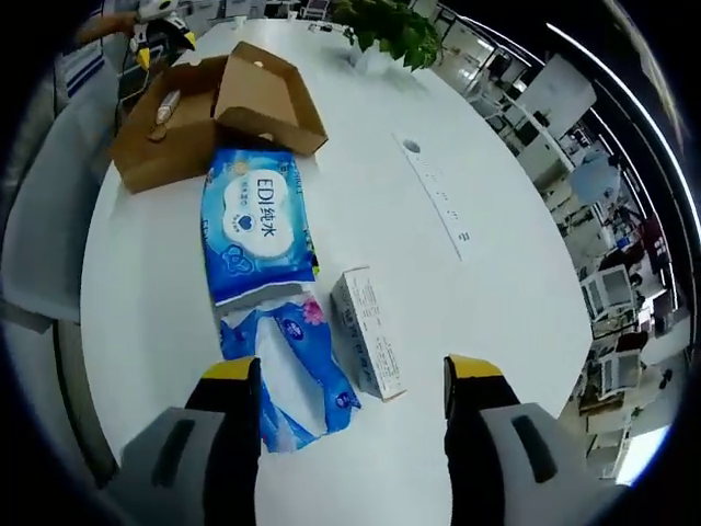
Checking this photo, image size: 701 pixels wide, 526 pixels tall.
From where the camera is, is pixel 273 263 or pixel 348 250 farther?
pixel 348 250

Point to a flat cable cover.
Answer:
(432, 187)

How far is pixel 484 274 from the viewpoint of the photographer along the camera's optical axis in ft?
1.122

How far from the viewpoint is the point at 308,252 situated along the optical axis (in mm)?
227

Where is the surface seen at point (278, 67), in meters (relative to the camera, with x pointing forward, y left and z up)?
(0.364, 0.163, 0.427)

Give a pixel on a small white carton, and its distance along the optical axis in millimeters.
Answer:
[367,329], 187 millimeters

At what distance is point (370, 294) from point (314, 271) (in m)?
0.066

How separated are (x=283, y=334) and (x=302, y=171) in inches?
9.26

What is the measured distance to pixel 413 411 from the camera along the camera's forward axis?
222 mm

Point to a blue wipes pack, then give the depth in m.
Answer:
[253,225], 0.215 m

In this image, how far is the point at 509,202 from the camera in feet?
1.574

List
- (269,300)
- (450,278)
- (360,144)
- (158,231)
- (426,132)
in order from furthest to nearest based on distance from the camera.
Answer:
(426,132) > (360,144) > (450,278) > (158,231) > (269,300)

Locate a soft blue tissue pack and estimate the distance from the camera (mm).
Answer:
(290, 367), 159 mm

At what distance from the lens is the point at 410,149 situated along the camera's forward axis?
0.418 meters

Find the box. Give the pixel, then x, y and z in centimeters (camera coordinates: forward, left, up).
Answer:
(208, 104), at (31.9, 28.8, 31.0)

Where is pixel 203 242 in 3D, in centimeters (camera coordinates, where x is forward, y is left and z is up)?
(22.9, 17.4, 1.8)

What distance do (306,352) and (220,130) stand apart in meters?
0.259

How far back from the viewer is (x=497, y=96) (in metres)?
3.432

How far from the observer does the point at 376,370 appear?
0.174 meters

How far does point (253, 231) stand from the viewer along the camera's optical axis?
0.698 ft

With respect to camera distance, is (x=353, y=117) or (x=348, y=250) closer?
(x=348, y=250)

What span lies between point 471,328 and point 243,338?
0.292 m
